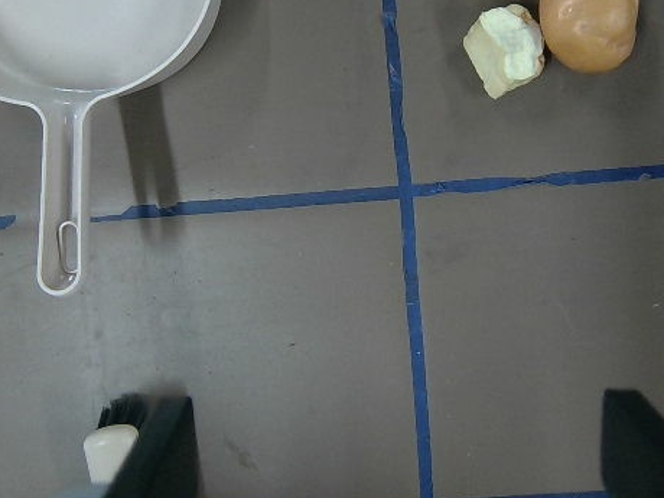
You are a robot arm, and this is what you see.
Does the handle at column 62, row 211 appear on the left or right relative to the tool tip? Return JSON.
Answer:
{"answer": "left"}
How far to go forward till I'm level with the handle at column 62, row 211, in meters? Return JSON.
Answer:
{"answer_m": 0.296}
